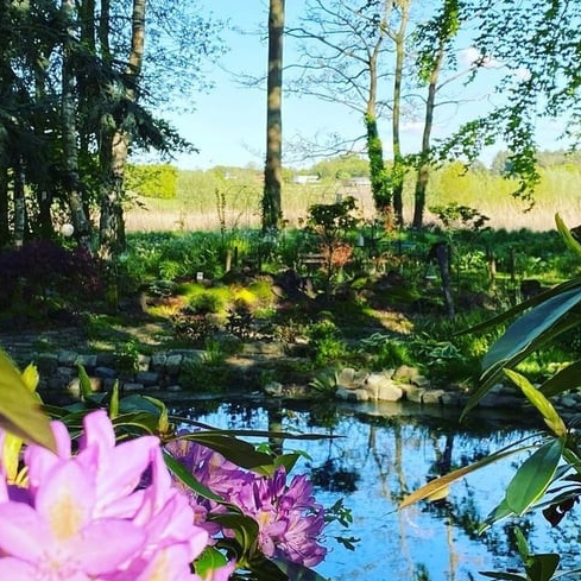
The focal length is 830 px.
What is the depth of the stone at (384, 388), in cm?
777.3
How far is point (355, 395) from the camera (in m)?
7.660
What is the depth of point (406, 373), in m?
8.016
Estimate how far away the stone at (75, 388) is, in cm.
776.2
